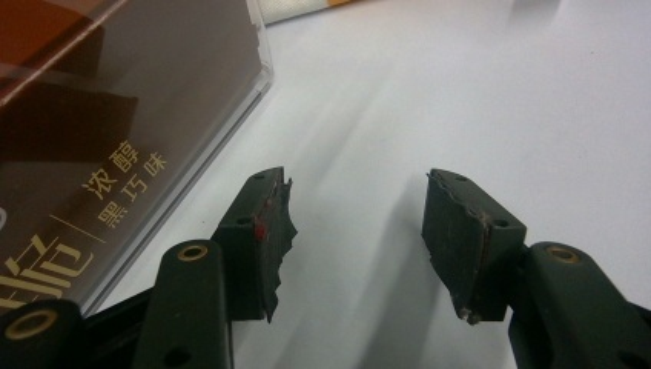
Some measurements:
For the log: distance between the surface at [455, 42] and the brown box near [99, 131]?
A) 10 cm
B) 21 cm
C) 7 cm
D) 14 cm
D) 14 cm

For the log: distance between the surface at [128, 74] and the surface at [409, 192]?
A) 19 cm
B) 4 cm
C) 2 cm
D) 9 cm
D) 9 cm

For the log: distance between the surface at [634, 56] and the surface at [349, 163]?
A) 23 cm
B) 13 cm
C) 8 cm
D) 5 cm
B) 13 cm

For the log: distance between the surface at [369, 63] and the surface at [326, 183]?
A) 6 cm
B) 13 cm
A) 6 cm

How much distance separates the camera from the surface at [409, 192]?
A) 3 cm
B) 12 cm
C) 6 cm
B) 12 cm

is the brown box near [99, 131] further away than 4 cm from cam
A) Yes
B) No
A) Yes

